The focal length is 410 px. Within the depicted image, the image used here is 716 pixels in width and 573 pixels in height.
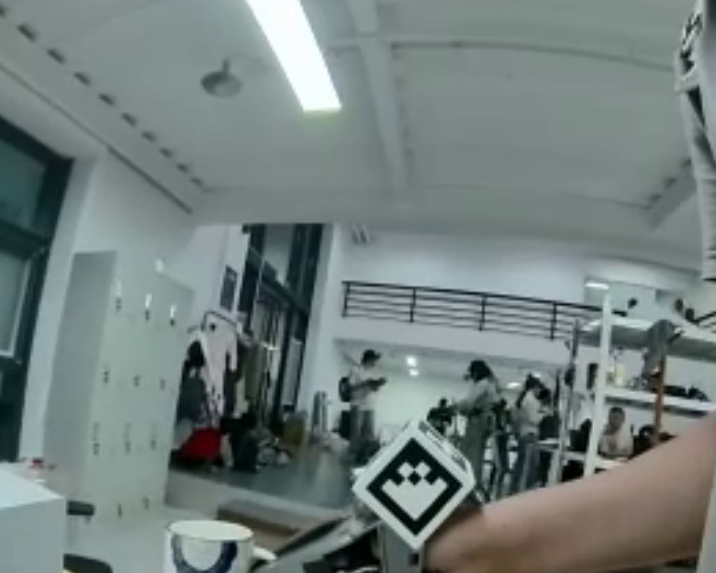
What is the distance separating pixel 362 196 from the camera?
3622 millimetres

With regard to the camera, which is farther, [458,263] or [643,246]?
[458,263]

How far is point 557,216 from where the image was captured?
129.74 inches

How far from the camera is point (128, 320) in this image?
96.20 inches

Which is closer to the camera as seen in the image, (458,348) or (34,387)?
(34,387)

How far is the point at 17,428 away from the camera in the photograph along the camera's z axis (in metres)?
2.156

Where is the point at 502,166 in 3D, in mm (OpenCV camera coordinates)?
(1051, -891, 3116)

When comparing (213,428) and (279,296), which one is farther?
(279,296)

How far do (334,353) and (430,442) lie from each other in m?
4.937

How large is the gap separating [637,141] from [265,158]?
2.625 meters

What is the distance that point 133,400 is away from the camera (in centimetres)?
245.7

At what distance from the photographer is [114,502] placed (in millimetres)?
2181

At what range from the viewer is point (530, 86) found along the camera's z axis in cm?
232.7

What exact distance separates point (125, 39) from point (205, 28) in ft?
1.613

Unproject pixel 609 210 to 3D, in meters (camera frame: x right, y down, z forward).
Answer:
(1.968, -0.659, 3.211)

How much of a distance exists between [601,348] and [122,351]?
299.1 cm

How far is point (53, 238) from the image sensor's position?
8.366ft

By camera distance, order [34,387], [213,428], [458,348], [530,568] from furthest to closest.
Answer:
1. [458,348]
2. [213,428]
3. [34,387]
4. [530,568]

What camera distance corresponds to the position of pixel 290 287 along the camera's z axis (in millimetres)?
4988

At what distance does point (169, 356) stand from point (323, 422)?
2575mm

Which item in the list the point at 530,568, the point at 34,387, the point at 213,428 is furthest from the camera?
the point at 213,428

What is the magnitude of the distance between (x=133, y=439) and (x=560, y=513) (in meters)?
2.866

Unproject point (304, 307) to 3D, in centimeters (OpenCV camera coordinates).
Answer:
(-64.4, 24.0, 505.9)
